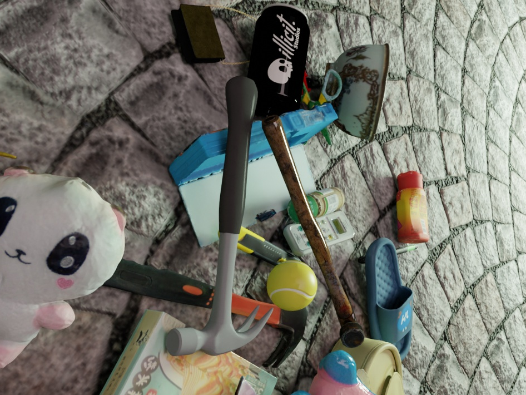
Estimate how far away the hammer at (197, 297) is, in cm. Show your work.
Opposite edges: (103, 285), (299, 340)
Actual span across the line of sight: about 24.9 cm
Span in pixels = sqrt((299 - 103)^2 + (340 - 285)^2) = 204 px
Focal length: about 510 px
Depth = focal length * actual span / span in pixels = 510 * 24.9 / 204 = 62.2 cm
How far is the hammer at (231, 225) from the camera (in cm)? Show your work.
Opposite edges: (250, 78), (183, 355)
Actual span across the line of sight: about 32.1 cm
Span in pixels = sqrt((250 - 183)^2 + (355 - 78)^2) = 285 px
Depth = focal length * actual span / span in pixels = 510 * 32.1 / 285 = 57.4 cm
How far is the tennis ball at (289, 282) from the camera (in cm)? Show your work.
Opposite edges: (266, 285), (317, 285)
Actual span across the line of sight: about 6.6 cm
Span in pixels = 317 - 266 = 51 px
Depth = focal length * actual span / span in pixels = 510 * 6.6 / 51 = 66.0 cm
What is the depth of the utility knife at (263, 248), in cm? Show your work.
Opposite edges: (240, 228), (297, 260)
Actual span across the line of sight: about 8.9 cm
Span in pixels = sqrt((297 - 240)^2 + (260 - 228)^2) = 65 px
Depth = focal length * actual span / span in pixels = 510 * 8.9 / 65 = 69.8 cm
